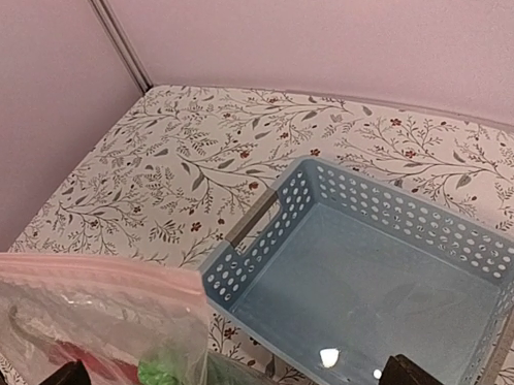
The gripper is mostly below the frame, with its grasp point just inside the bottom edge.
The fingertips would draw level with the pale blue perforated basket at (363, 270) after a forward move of 25.0 cm.
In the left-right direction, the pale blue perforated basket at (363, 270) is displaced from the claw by 15.5 cm to the right.
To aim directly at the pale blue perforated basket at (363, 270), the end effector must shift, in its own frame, down.
